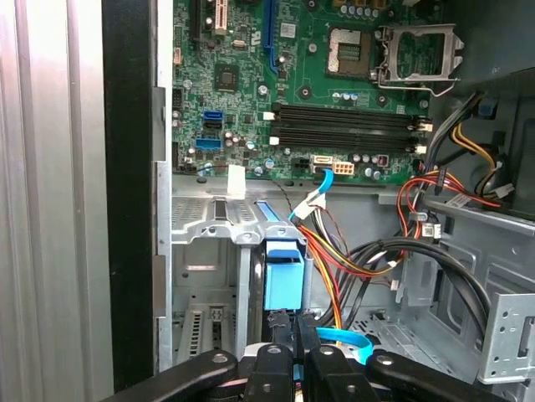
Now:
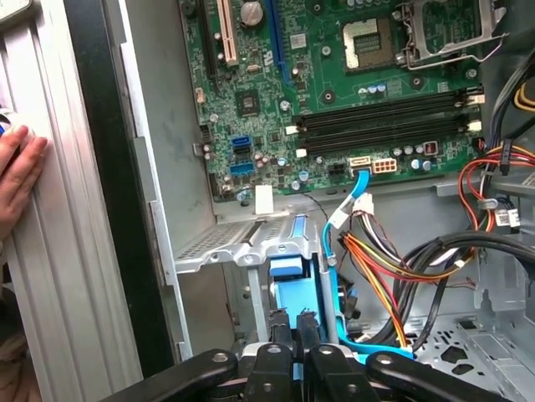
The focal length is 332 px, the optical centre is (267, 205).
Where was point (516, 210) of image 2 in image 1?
[440, 225]
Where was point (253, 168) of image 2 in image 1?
[220, 146]
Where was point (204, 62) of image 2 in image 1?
[188, 21]
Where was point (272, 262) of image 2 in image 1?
[268, 243]
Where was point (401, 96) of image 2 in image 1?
[367, 109]
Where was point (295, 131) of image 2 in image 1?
[272, 118]
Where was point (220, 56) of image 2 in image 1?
[208, 21]
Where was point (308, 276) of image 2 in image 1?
[299, 261]
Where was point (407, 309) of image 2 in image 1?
[345, 299]
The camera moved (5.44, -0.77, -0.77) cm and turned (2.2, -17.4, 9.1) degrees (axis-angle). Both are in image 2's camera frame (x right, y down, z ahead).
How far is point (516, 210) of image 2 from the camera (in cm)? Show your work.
Match in image 1: (440, 225)
Lens distortion: small
Without the rotation = (440, 225) rotated by (-2.2, 17.4, -9.1) degrees = (601, 200)
Parallax in x = 601 - 516 = 85 px
Pixels from centre = 601 - 267 = 334 px
Depth = (focal length * move right - pixels from centre * move ahead) / parallax = (332 * 5.44 - 334 * (-0.77)) / 85 = (1806.08 - (-257.18)) / 85 = 2063.26 / 85 = 24.3 cm
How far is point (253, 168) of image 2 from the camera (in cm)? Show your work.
Match in image 1: (220, 146)
Lens distortion: small
Without the rotation = (220, 146) rotated by (-2.2, 17.4, -9.1) degrees = (313, 159)
Parallax in x = 313 - 253 = 60 px
Pixels from centre = 313 - 267 = 46 px
Depth = (focal length * move right - pixels from centre * move ahead) / parallax = (332 * 5.44 - 46 * (-0.77)) / 60 = (1806.08 - (-35.42)) / 60 = 1841.5 / 60 = 30.7 cm
